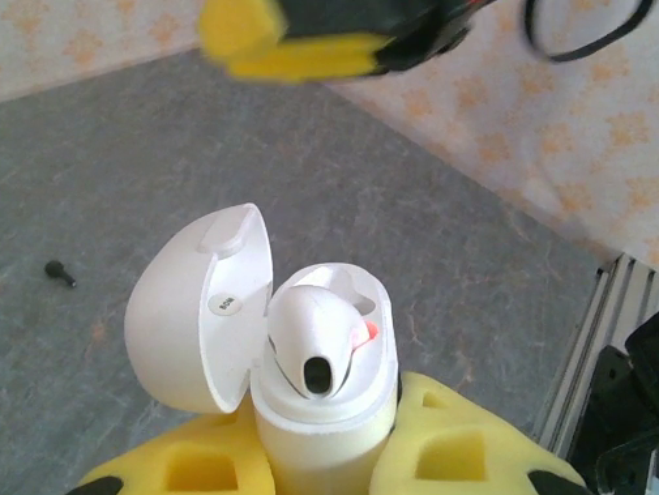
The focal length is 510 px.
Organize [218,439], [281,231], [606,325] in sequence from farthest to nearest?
1. [606,325]
2. [281,231]
3. [218,439]

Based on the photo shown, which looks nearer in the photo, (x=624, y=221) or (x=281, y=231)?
(x=281, y=231)

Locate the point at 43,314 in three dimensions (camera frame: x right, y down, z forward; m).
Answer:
(-0.251, 0.058, 0.446)

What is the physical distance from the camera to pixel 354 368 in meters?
0.070

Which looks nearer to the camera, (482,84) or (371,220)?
(371,220)

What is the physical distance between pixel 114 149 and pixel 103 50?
0.198 meters

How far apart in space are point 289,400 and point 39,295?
46.7 cm

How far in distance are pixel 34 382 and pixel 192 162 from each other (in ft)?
1.050

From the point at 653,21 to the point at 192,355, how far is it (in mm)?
747

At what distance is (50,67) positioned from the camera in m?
0.655

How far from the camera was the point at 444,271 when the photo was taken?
2.072ft

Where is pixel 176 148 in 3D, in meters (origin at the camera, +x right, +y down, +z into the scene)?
(-0.196, -0.127, 0.647)

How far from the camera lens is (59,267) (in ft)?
1.553

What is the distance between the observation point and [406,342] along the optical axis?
0.540 m

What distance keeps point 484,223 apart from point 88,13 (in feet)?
1.992

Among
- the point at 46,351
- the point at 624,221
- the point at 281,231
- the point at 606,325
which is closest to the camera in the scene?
the point at 46,351

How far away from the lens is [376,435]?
6.9 centimetres

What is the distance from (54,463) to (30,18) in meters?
0.514

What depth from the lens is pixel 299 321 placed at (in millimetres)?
68

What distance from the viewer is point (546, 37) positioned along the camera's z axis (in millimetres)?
690

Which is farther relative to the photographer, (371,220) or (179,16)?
(179,16)

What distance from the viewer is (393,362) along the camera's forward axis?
75 mm

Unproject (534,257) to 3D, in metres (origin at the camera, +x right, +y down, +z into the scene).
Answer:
(0.278, 0.014, 0.702)
